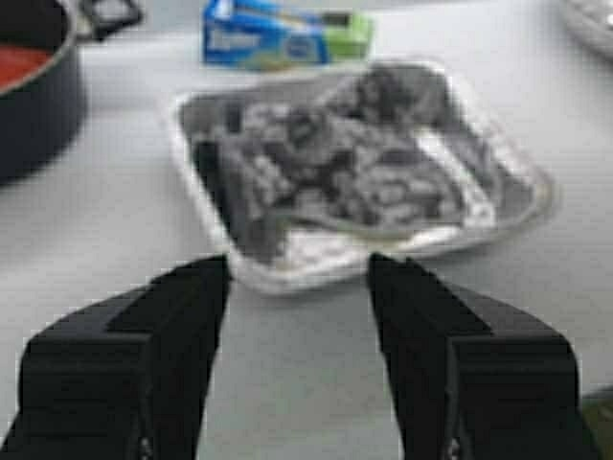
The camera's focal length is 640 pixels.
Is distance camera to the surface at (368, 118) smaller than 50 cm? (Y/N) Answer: N.
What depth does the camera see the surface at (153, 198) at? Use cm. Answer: 57.4 cm.
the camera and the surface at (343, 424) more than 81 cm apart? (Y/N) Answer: N.
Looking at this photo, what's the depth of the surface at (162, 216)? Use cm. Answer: 56.0 cm.
